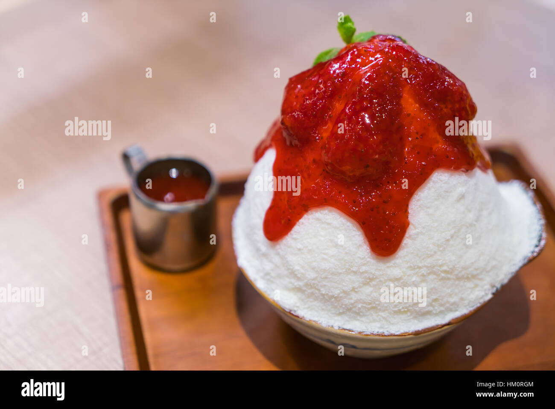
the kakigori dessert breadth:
0.135 metres
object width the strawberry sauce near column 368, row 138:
0.110 metres
